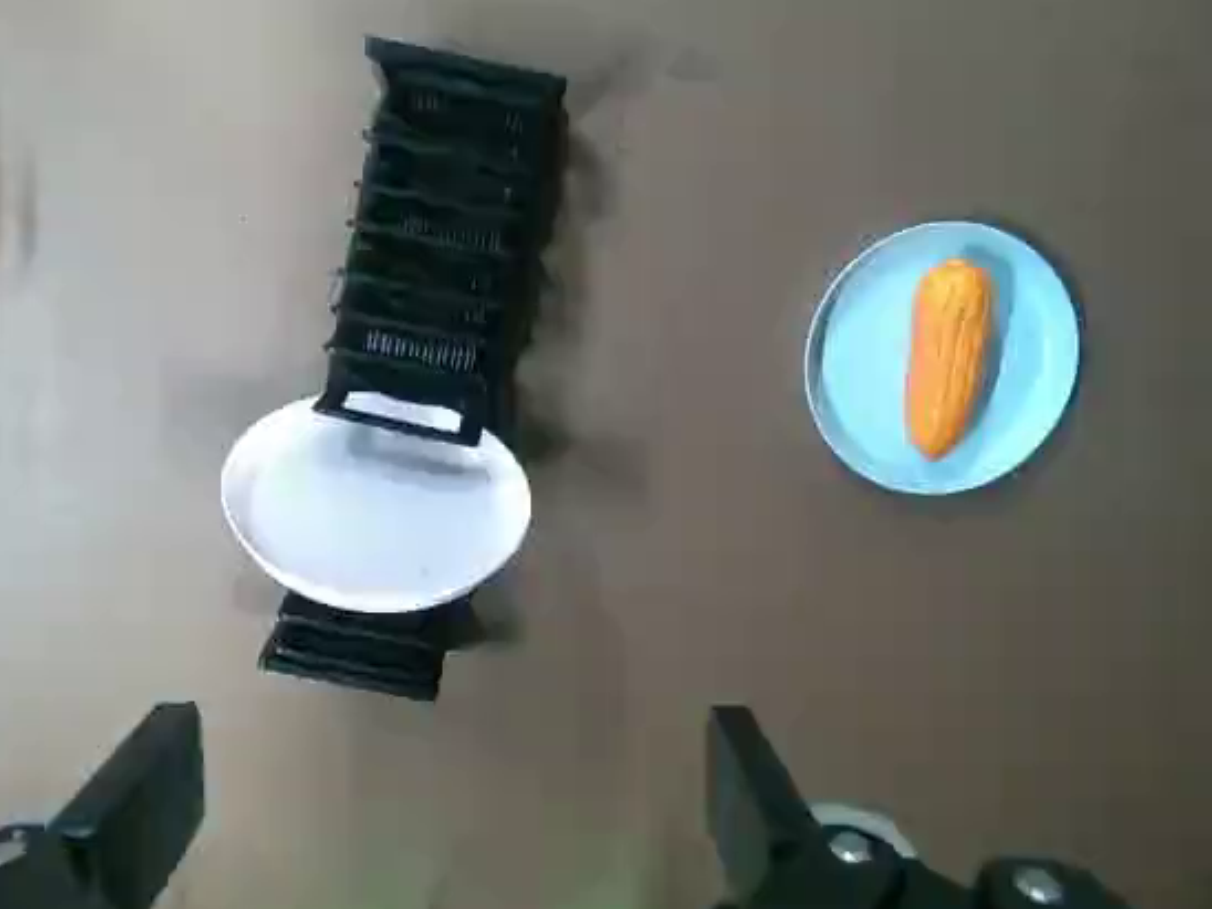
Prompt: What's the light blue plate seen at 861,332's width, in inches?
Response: Maybe 7.2 inches.

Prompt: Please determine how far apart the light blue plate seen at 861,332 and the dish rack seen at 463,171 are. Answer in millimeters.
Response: Best guess: 292 millimeters.

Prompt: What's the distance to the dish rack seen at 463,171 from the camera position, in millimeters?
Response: The depth is 548 millimeters.

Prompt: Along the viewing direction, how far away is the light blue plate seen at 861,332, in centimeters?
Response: It's 58.8 centimeters away.

